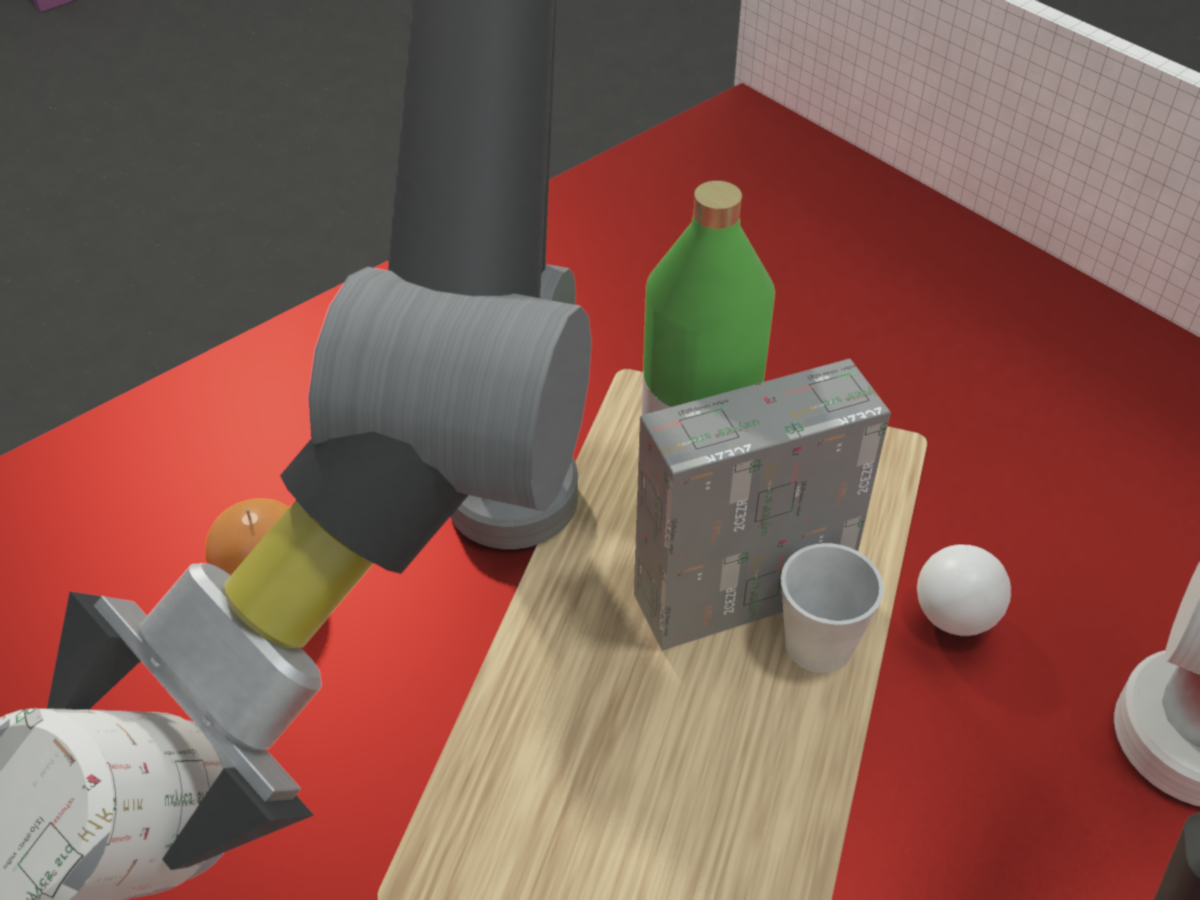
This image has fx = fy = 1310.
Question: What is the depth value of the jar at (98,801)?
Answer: roughly 0.471 metres

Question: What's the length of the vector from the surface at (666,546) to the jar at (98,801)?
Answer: roughly 0.475 metres

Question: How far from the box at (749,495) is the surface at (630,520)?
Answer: roughly 0.200 metres

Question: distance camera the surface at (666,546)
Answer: roughly 0.884 metres

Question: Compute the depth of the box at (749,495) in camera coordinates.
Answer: roughly 0.873 metres

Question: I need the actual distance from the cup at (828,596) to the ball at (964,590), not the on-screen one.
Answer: roughly 0.098 metres

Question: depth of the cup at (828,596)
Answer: roughly 0.971 metres

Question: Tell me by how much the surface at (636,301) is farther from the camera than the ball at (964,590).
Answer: roughly 0.310 metres

